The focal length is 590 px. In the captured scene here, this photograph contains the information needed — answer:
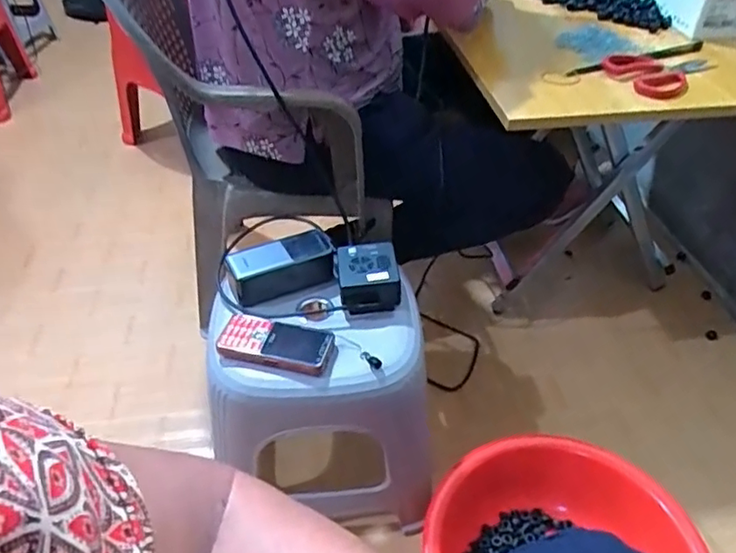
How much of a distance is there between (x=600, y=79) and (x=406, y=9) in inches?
12.47

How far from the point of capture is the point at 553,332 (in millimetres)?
1130

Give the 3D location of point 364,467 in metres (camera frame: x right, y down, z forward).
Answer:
(-0.004, 0.231, 0.714)

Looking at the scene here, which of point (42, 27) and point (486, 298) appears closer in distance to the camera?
point (486, 298)

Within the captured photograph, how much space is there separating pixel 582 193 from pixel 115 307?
3.480 ft

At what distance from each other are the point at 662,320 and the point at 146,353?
1.092m

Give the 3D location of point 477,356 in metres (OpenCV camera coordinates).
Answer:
(0.198, 0.144, 1.066)

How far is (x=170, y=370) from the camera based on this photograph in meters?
1.361

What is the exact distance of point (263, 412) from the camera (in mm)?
656

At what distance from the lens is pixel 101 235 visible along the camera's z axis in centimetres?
125.3

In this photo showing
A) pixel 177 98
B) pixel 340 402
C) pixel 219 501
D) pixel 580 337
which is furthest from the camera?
pixel 580 337

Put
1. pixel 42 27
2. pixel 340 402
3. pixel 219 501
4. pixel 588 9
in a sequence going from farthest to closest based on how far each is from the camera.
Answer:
pixel 42 27, pixel 588 9, pixel 340 402, pixel 219 501

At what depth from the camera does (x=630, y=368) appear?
108.8 cm

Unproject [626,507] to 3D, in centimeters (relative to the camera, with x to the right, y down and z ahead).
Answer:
(30.7, 27.4, 70.2)

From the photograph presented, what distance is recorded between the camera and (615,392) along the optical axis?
1.089 metres

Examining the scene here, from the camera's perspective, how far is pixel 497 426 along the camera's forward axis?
0.949m

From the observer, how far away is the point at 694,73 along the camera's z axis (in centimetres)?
76.4

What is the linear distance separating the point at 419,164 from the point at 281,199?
214 millimetres

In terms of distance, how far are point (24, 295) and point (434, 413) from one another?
1.075 metres

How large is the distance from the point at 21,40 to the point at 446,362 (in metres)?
1.594

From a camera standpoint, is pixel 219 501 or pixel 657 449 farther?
pixel 657 449

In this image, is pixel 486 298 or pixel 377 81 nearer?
pixel 377 81

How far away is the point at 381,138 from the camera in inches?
33.93
